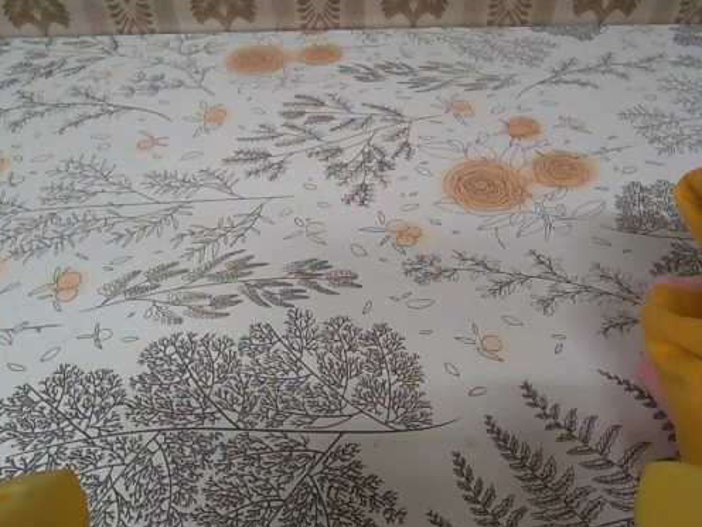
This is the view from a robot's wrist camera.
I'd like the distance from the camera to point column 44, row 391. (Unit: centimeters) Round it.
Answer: That's 20 cm.
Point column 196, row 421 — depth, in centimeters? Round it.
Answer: Approximately 19 cm.
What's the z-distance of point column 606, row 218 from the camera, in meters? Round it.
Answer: Depth: 0.25 m.
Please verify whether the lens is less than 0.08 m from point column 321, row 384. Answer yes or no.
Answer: No.
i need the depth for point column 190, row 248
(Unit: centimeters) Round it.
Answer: Point column 190, row 248 sits about 24 cm away.
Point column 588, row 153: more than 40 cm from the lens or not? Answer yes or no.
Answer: No.
